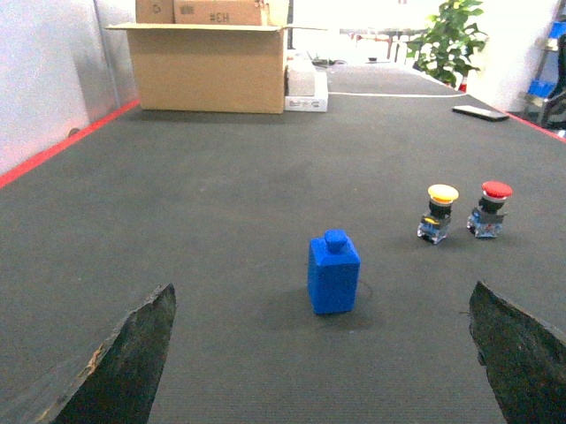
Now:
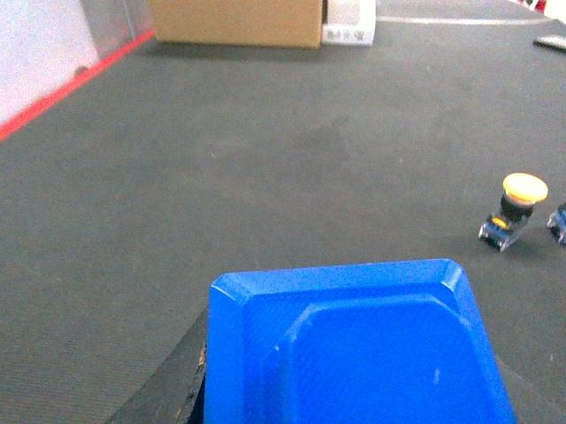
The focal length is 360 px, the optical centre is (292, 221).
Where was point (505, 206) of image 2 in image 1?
[432, 207]
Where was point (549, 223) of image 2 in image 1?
[468, 225]
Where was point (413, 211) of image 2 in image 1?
[367, 222]
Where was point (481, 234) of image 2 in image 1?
[419, 233]
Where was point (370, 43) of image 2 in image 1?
[325, 110]
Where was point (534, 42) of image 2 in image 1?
[453, 110]
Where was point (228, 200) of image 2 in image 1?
[218, 220]
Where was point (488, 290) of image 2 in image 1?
[427, 268]
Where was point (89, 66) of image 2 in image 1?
[82, 128]
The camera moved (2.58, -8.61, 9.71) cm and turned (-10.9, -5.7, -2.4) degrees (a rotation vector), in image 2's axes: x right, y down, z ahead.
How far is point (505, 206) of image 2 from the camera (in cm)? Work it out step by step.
Match in image 1: (432, 207)
Lens distortion: small
Corrected for the turn = (432, 207) rotated by (10.9, 5.7, 2.4) degrees = (481, 142)
Shift in y = 142 - 206 = -64 px
Pixels from centre = 142 - 221 = -79 px
Depth = (focal length * move down - pixels from centre * move ahead) / shift = (360 * (-8.61) - (-79) * 9.71) / (-64) = (-3099.6 - (-767.09)) / (-64) = -2332.51 / (-64) = 36.4 cm
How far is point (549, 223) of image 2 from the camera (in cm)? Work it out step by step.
Match in image 1: (468, 225)
Lens distortion: small
Corrected for the turn = (468, 225) rotated by (10.9, 5.7, 2.4) degrees = (519, 163)
Shift in y = 163 - 223 = -60 px
Pixels from centre = 163 - 221 = -58 px
Depth = (focal length * move down - pixels from centre * move ahead) / shift = (360 * (-8.61) - (-58) * 9.71) / (-60) = (-3099.6 - (-563.18)) / (-60) = -2536.42 / (-60) = 42.3 cm
